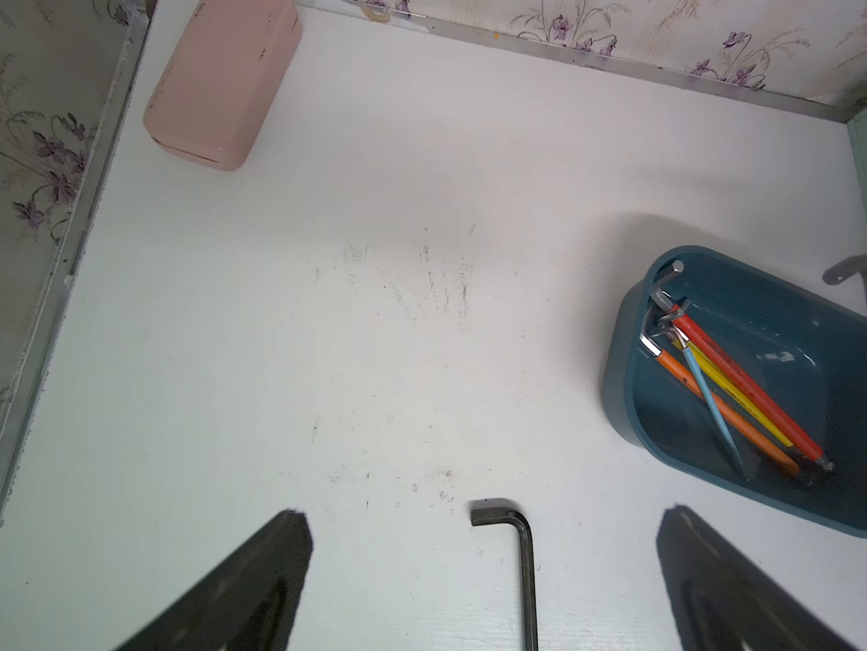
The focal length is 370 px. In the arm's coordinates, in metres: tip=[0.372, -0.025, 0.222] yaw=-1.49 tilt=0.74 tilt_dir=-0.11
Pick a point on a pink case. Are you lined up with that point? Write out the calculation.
Pink case: pixel (221, 75)
Going straight down, the gripper lands at: (441, 453)
Gap right in the picture ~ -0.190 m
Gap up in the picture ~ 0.281 m
Picture right, in the arm's axes = (cos(yaw), sin(yaw)) = (cos(-1.49), sin(-1.49)) = (0.081, -0.997)
Picture up, in the arm's axes = (-sin(yaw), cos(yaw)) = (0.997, 0.081)
Move = gap right * picture right + gap up * picture up = -0.190 * (0.081, -0.997) + 0.281 * (0.997, 0.081) = (0.265, 0.212) m
New position = tip + move = (0.372, -0.025) + (0.265, 0.212) = (0.637, 0.187) m
Distance to move = sqrt(0.265**2 + 0.212**2) = 0.339 m
Lined up (within 0.02 m)? 0.339 >= 0.02, so no
